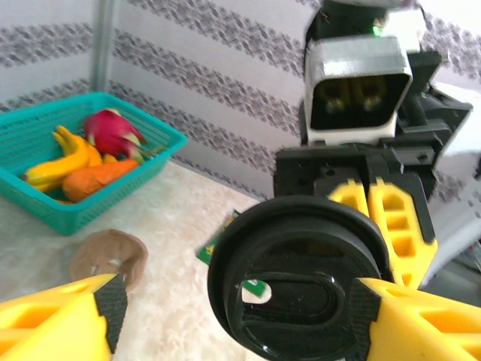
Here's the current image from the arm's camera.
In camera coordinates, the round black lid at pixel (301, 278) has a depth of thirteen centimetres.
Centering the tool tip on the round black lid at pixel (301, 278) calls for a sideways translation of three centimetres to the right.
